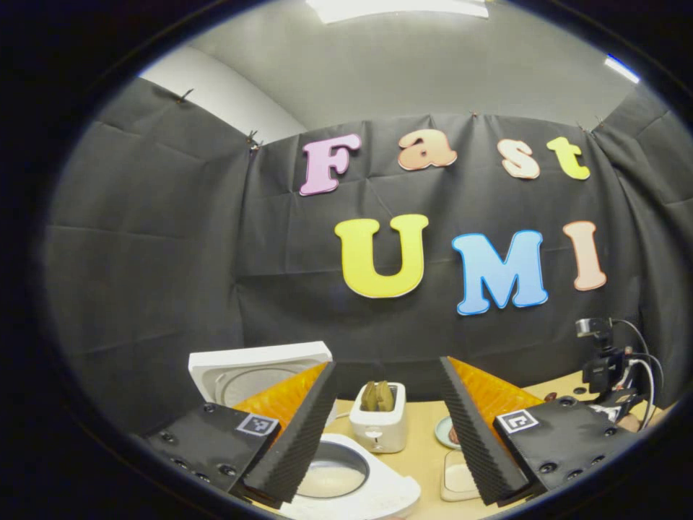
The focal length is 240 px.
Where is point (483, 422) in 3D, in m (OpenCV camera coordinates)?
(0.052, 0.077, 0.059)

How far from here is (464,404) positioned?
7.8 centimetres

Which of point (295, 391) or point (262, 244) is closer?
point (295, 391)

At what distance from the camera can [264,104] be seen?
159.6 centimetres

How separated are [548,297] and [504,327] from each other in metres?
0.215

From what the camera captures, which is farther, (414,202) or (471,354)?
(414,202)

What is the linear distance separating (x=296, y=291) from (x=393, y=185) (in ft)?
2.068

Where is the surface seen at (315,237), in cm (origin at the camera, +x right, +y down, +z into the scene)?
(-12.8, -10.2, 94.0)

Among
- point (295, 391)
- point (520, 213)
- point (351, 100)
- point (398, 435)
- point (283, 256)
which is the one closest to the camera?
point (295, 391)

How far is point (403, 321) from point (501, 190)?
2.259 feet

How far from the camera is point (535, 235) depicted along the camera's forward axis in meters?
0.621

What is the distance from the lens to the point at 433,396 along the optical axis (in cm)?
68.4

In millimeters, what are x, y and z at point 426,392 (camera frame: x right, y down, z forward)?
(281, 572, 695)

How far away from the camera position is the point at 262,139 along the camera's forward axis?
49.96 inches

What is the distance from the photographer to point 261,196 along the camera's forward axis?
3.523 ft

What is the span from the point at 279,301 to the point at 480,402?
0.924 m

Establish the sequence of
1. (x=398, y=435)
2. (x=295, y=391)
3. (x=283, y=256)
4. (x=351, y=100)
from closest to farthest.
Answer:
1. (x=295, y=391)
2. (x=398, y=435)
3. (x=283, y=256)
4. (x=351, y=100)

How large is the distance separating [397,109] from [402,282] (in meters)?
2.226

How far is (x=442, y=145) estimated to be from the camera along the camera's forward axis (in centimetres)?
83.3

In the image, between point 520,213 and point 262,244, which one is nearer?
point 520,213

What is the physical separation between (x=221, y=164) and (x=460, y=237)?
115.7 centimetres

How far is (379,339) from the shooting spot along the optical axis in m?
0.788

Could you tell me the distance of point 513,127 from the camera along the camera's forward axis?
695 mm
